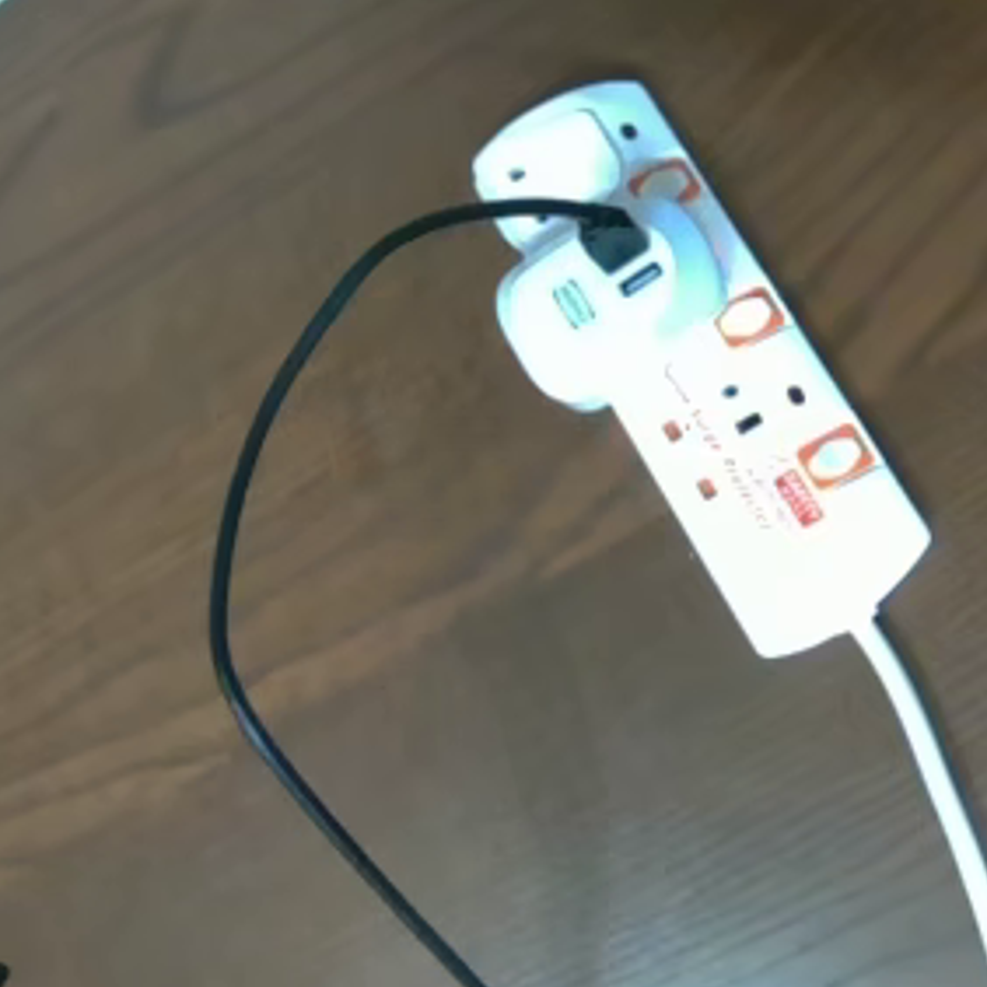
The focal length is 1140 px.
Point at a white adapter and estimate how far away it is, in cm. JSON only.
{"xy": [656, 337], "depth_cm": 35.1}
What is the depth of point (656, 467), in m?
0.38
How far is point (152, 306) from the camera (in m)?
0.47
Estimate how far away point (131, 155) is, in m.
0.47
